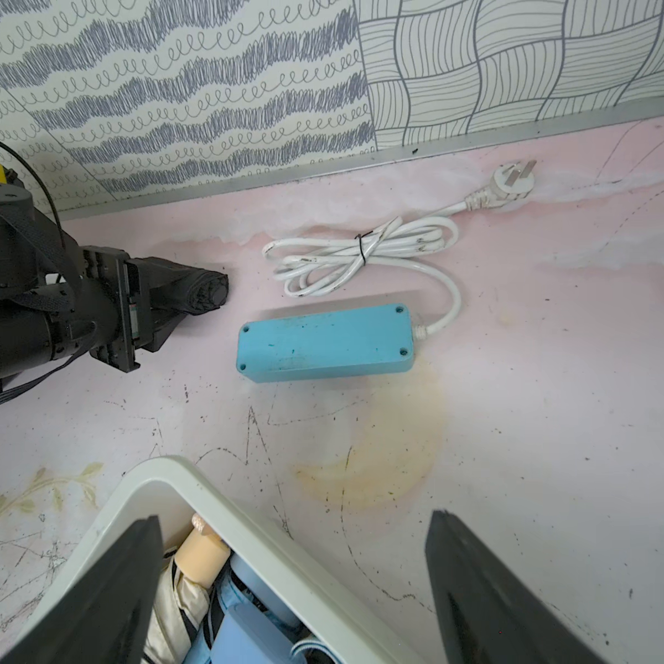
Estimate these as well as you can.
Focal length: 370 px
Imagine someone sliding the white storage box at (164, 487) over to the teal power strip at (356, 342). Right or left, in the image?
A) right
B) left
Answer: A
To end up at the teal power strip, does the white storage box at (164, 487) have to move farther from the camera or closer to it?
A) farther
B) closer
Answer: A
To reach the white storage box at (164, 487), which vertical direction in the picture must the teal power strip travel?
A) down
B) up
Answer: A
